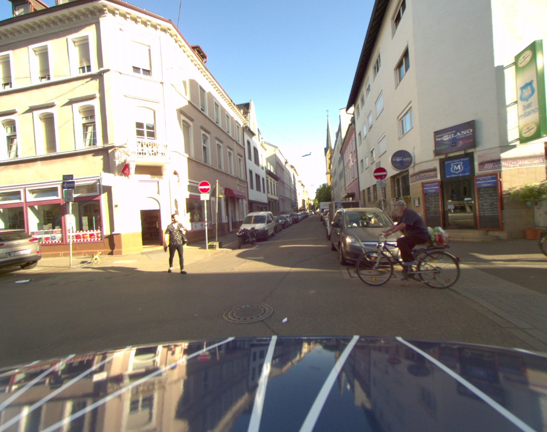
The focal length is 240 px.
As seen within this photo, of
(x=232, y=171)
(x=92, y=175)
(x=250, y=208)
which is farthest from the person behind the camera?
(x=250, y=208)

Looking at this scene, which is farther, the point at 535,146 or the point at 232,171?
the point at 232,171

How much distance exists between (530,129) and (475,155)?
5.02 feet

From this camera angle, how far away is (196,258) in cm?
1050

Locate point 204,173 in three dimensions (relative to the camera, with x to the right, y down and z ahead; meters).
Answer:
(-4.60, -2.79, 16.08)

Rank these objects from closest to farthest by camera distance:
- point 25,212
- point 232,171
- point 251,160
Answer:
point 25,212 < point 232,171 < point 251,160

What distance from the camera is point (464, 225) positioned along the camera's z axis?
10.4 meters

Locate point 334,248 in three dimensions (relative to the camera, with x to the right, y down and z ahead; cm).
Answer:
(229, 123, 918)

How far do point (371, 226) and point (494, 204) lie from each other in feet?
15.8

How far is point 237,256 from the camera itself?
10.3m

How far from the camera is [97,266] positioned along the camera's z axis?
9.57 metres

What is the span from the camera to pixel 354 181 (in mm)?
30648

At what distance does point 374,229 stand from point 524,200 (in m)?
5.72

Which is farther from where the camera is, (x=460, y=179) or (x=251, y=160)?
(x=251, y=160)

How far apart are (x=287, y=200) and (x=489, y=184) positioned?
160 feet

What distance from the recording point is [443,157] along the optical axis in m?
9.92

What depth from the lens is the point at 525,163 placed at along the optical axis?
826 centimetres

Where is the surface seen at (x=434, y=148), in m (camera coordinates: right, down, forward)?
(6.79, -2.85, 10.17)

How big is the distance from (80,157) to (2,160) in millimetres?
4797

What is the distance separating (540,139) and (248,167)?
2229 cm

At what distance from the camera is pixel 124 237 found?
11.3m

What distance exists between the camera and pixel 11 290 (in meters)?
6.83

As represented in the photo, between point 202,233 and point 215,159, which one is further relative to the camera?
point 215,159
